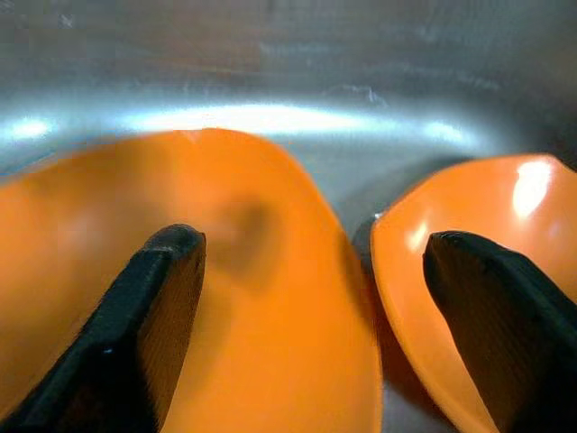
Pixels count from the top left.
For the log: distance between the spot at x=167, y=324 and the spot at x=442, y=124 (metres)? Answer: 0.259 metres
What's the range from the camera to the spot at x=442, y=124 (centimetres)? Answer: 27.0 centimetres
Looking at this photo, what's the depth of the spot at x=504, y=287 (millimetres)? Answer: 69 millimetres
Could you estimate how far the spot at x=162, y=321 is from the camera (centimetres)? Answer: 6.8 centimetres
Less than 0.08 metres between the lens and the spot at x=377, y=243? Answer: No
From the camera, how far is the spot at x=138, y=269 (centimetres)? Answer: 7.1 centimetres
